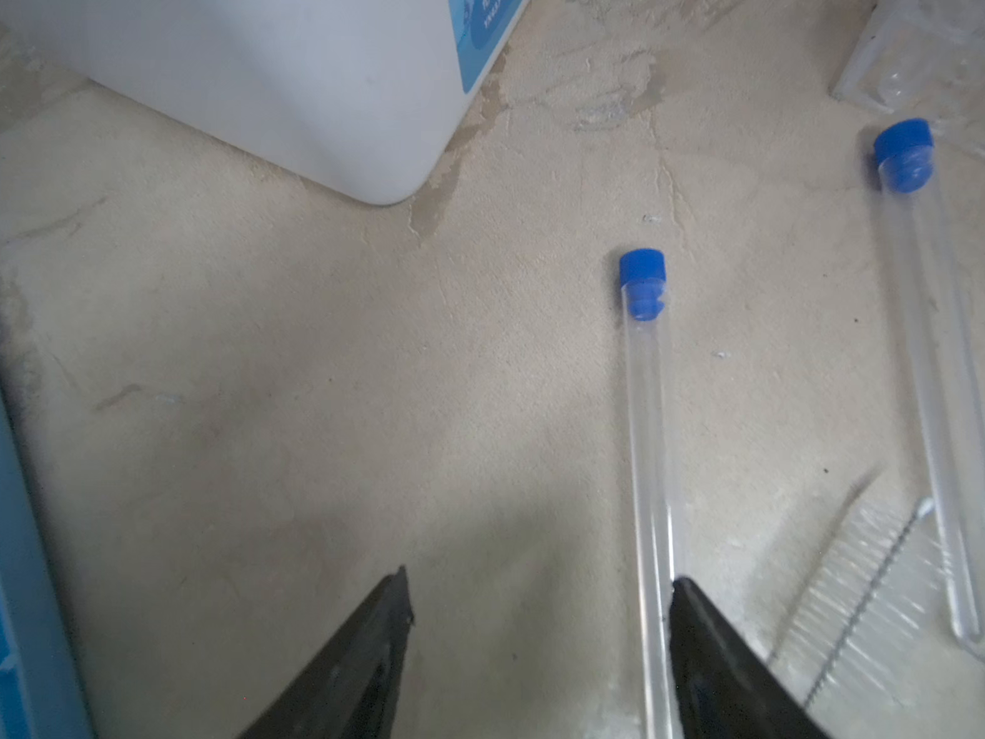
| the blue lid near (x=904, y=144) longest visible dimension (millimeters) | 23 |
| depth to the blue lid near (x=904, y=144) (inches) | 6 |
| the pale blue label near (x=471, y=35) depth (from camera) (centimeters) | 14 |
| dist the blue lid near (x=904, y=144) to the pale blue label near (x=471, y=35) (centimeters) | 15 |
